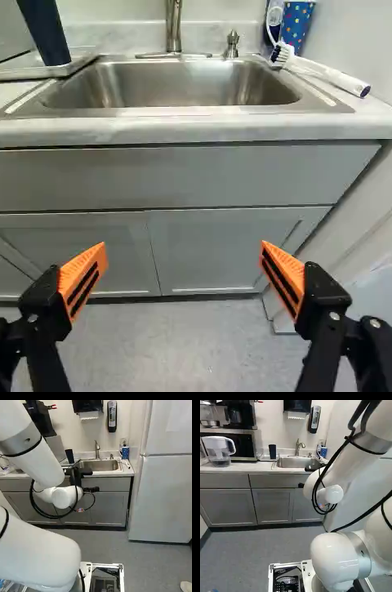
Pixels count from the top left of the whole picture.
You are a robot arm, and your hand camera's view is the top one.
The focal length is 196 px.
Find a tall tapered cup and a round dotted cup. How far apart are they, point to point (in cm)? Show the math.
Tall tapered cup: at (44, 33), depth ≈ 46.5 cm
Round dotted cup: at (296, 24), depth ≈ 55.5 cm
Gap in the image plane ≈ 67.8 cm
Depth gap = 55.5 − 46.5 = 9.0 cm
Total distance = √(gap in the image plane² + depth gap²) = √(67.8² + 9.0²) = 68.4 cm
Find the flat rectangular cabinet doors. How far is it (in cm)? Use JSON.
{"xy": [215, 245], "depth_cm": 57.2}
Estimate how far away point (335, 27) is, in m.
0.48
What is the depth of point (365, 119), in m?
0.31
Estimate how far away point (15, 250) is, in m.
0.56
